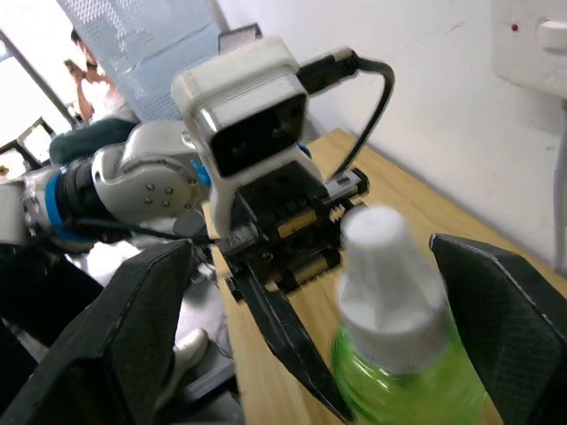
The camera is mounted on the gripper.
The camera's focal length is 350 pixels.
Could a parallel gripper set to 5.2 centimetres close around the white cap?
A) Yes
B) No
A
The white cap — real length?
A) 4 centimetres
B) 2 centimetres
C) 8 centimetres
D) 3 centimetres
A
